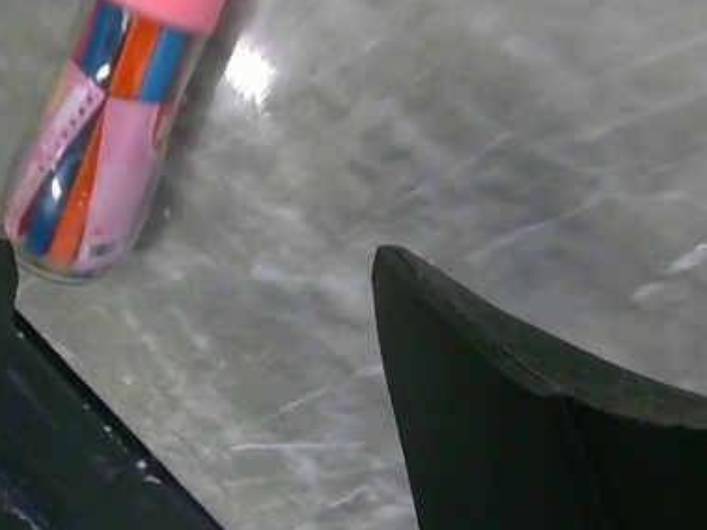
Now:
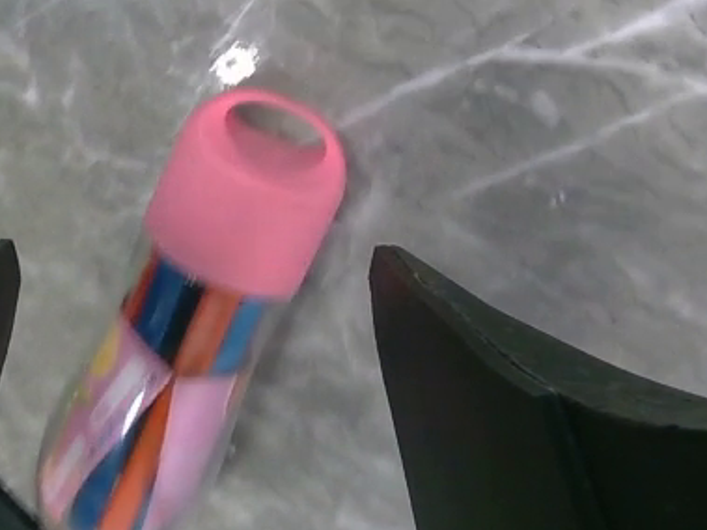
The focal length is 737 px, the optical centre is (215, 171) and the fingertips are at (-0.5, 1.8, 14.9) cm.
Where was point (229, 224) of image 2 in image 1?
out of view
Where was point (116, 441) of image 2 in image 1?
[61, 157]
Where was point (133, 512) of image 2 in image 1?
[76, 229]
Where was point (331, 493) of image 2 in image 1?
[248, 246]
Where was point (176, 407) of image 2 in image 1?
[108, 127]
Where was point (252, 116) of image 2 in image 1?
out of view
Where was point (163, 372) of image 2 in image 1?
[98, 94]
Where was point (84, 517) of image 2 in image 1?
[37, 235]
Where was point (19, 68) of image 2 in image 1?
out of view
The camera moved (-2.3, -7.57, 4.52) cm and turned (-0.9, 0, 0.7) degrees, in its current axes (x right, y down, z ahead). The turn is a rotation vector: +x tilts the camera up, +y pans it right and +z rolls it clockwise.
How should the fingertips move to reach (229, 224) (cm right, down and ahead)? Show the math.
Same point in image 1: out of view, so can't triangulate
Depth ≈ 16.4 cm
Right of the camera = (x - centre x) × depth / focal length = (229 - 215) × 16.4 / 737 = 0.3 cm
Down from the camera = (y - centre y) × depth / focal length = (224 - 171) × 16.4 / 737 = 1.2 cm
Offset = (right, down, depth) - fingertips = (0.3, 1.2, 16.4) - (-0.5, 1.8, 14.9) = (0.8, -0.6, 1.5) cm
Would the fingertips close on that exact spot? maybe
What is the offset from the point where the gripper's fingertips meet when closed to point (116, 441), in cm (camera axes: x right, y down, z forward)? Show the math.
Same point in image 1: (61, 157)
Lens distortion: small
Corrected for the turn = (61, 157) rotated by (0.9, 0, -0.7) degrees = (61, 147)
Shift in y = 147 - 441 = -294 px
Pixels from centre = 147 - 171 = -24 px
Depth = (focal length × move down - pixels from centre × move ahead) / shift = (737 × (-7.57) - (-24) × 4.52) / (-294) = (-5579.09 - (-108.48)) / (-294) = -5470.61 / (-294) = 18.6 cm
Right of the camera = (x - centre x) × depth / focal length = (116 - 215) × 18.6 / 737 = -2.5 cm
Down from the camera = (y - centre y) × depth / focal length = (441 - 171) × 18.6 / 737 = 6.8 cm
Offset = (right, down, depth) - fingertips = (-2.5, 6.8, 18.6) - (-0.5, 1.8, 14.9) = (-2.0, 5.0, 3.7) cm
Would the fingertips close on that exact spot? no
